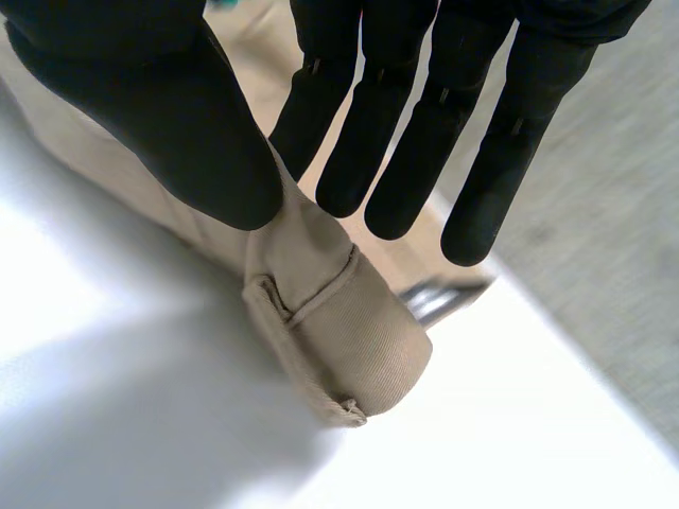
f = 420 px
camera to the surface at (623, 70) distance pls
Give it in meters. 0.504 meters.
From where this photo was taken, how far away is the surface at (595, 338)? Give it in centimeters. 54.9 centimeters.
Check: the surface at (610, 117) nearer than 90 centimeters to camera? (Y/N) Y.
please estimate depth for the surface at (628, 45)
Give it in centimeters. 49.7 centimeters.
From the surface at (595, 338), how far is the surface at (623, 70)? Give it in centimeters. 34.0 centimeters.
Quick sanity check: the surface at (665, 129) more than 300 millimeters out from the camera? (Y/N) Y.
